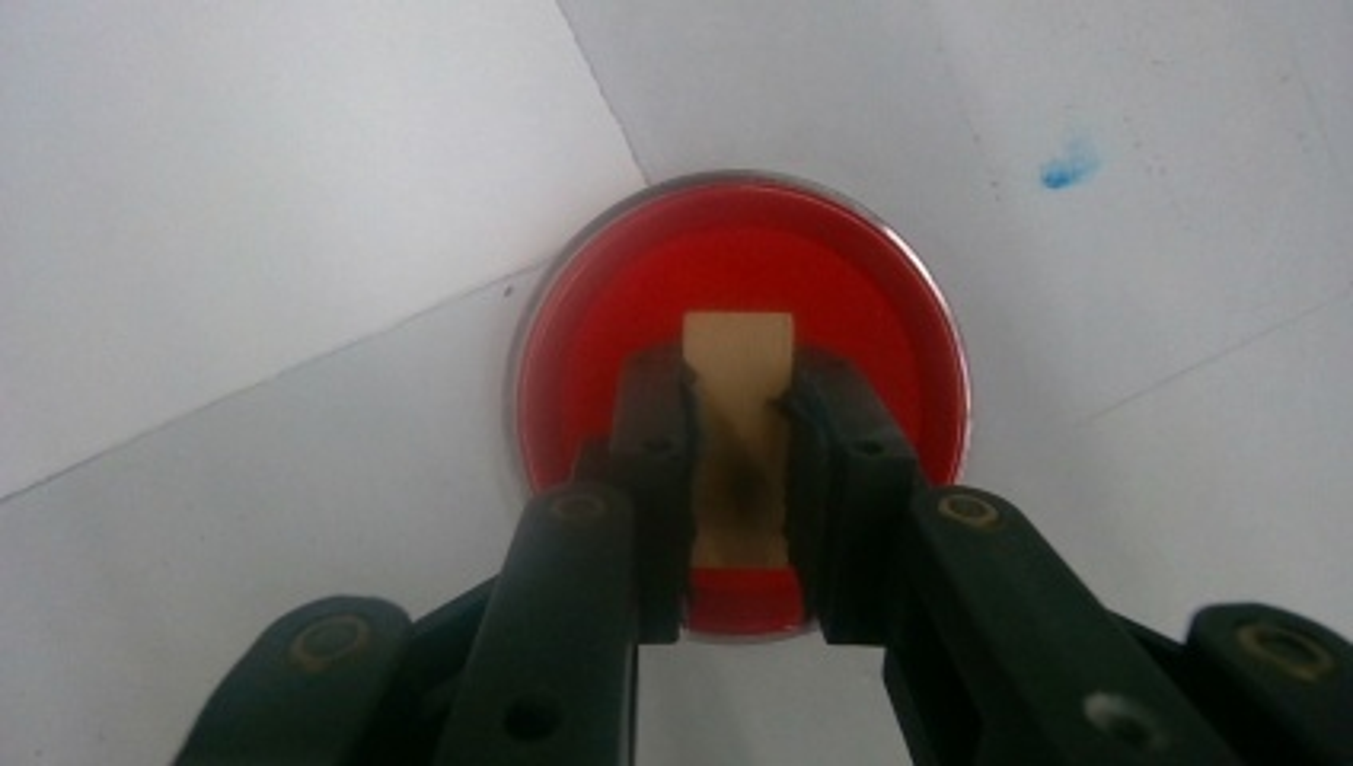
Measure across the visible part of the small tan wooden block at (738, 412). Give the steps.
Real size ≈ 3.6 cm
Opposite edges: (738, 314), (738, 566)
Apparent size = 566 − 314 = 252 px
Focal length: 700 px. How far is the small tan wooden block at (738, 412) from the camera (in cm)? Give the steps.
Distance = focal length × real size / apparent size = 700 × 3.6 / 252 = 10.0 cm
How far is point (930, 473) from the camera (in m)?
0.119
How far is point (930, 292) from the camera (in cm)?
11.5
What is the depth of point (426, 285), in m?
0.124
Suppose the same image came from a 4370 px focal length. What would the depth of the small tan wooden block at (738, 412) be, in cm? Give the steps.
Distance = focal length × real size / apparent size = 4370 × 3.6 / 252 = 62.4 cm
